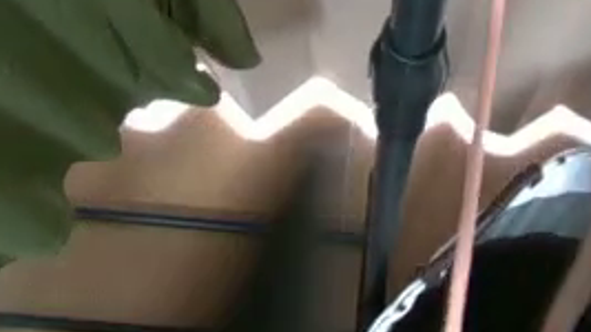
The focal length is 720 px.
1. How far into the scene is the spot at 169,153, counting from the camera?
1047 mm.
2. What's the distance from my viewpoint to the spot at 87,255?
1028 mm.
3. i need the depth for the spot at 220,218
1027 mm.
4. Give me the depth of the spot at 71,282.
1023 mm.
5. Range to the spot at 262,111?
1051 mm.
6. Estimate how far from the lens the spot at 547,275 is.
878 mm.
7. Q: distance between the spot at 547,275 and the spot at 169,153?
542 mm.
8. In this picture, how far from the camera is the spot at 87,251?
1029 mm.
